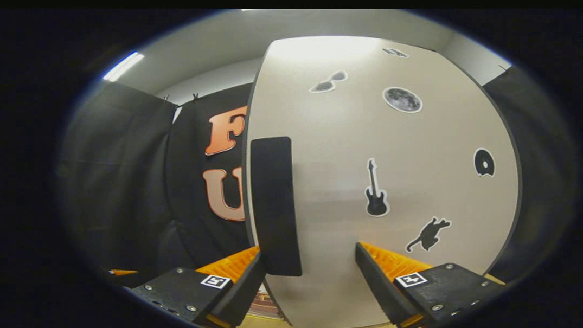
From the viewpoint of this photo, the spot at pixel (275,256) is 11 cm away.
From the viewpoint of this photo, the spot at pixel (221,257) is 78 cm away.
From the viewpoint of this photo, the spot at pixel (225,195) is 69 cm away.
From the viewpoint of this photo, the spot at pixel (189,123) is 86 cm away.
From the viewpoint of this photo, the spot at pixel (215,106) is 81 cm away.
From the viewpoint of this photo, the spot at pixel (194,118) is 87 cm away.
